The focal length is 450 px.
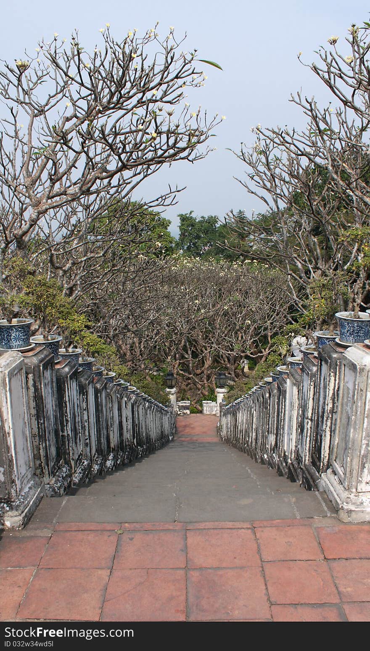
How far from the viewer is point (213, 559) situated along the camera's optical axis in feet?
8.23

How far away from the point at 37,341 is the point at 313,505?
9.73 feet

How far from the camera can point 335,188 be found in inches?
358

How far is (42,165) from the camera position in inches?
279

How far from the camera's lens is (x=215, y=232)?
3684cm

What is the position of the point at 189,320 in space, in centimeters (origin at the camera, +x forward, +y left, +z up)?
(1758, -17, 21)

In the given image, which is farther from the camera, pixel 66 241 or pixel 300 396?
pixel 66 241

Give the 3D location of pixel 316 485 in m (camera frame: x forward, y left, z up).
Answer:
(3.47, -1.02, -1.24)

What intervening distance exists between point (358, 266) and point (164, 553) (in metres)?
5.42

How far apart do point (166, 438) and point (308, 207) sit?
770 centimetres

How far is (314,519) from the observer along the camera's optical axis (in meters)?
2.86

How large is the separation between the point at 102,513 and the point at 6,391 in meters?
1.06

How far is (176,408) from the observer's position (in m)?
17.7

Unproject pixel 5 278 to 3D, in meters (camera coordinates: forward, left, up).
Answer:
(6.56, 2.62, 0.69)

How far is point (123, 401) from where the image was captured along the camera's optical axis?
646 cm

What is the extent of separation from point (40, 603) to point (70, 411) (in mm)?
1975

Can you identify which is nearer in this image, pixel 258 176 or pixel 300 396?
pixel 300 396

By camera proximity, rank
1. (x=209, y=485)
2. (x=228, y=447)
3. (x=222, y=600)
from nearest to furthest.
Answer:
(x=222, y=600) → (x=209, y=485) → (x=228, y=447)

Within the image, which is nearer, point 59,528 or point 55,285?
point 59,528

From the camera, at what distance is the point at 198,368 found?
69.5 feet

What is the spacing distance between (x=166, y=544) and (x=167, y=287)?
15416 mm

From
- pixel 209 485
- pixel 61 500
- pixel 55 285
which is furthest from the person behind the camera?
pixel 55 285
